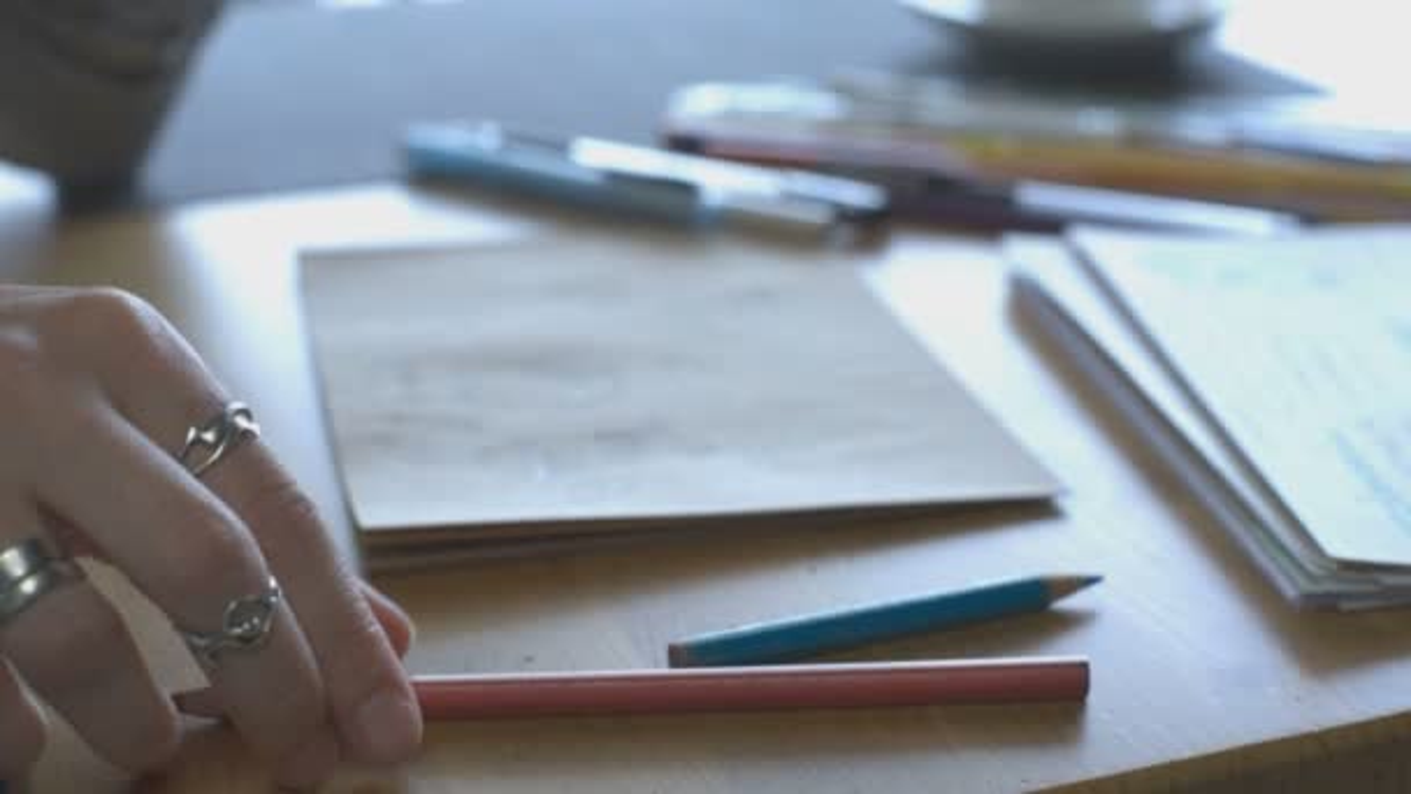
### What distance separates the silver ring at x=237, y=625 from the camera in millimeters? Return JSON.
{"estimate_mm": 533}

### Tell me the width of the teal colored pencil at x=871, y=623 in the real world. (in millimeters) Return JSON.
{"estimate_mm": 6}

### How long is the teal colored pencil at x=871, y=623 at its longest point in millimeters? Return JSON.
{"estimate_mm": 85}

### Could you tell me how long the silver ring at x=237, y=625 is in the real world in millimeters? Return JSON.
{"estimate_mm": 19}

### what depth is the teal colored pencil at x=871, y=623 at
(in millimeters) Return JSON.
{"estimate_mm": 581}

